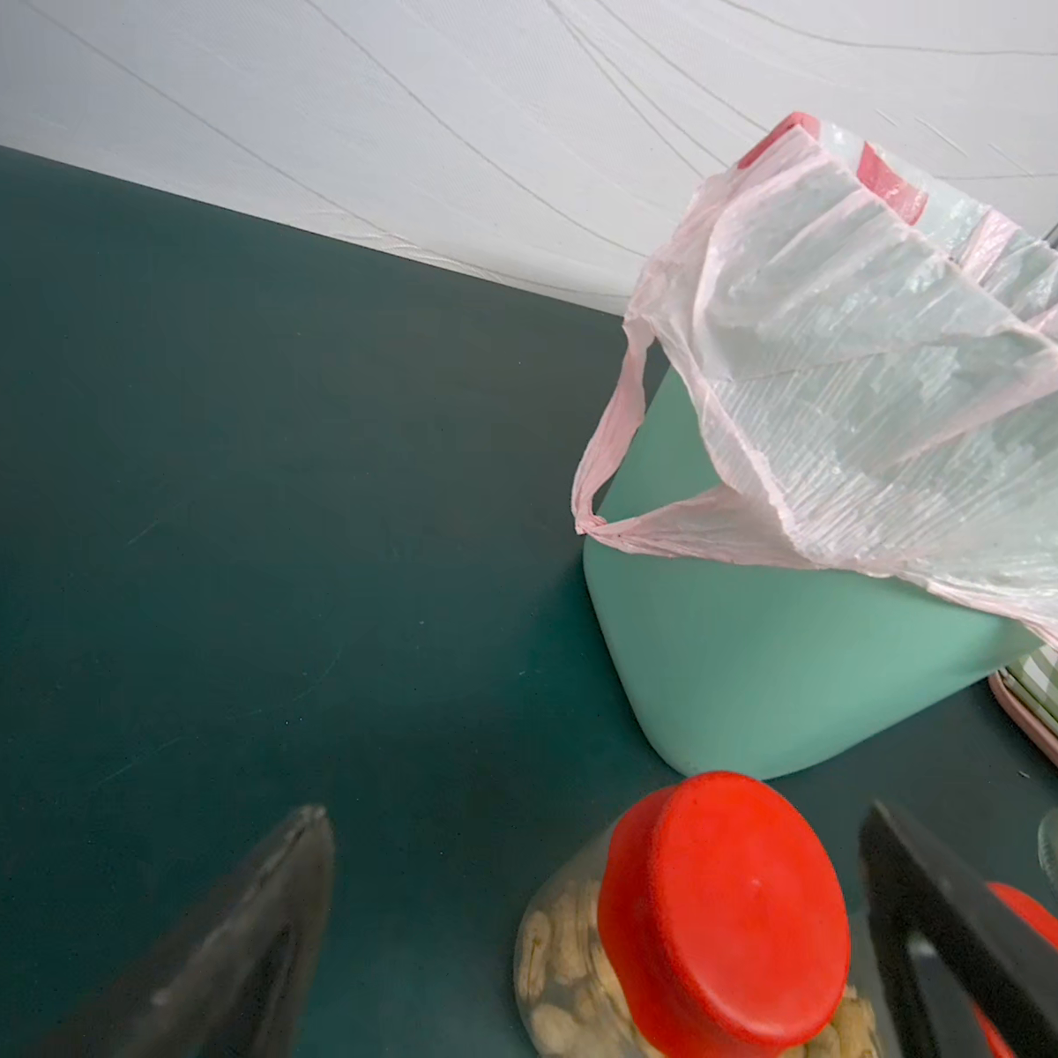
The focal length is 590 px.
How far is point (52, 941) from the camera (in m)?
0.197
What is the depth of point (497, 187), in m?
0.523
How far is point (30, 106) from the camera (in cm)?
40.5
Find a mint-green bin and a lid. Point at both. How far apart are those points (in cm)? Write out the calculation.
Mint-green bin: pixel (765, 663), depth ~ 25.5 cm
Lid: pixel (724, 935), depth ~ 15.5 cm
Offset in the image plane ~ 5.8 cm
Depth offset = 25.5 - 15.5 = 10.0 cm
Total distance = sqrt(offset in the image plane**2 + depth offset**2) = sqrt(5.8**2 + 10.0**2) = 11.6 cm
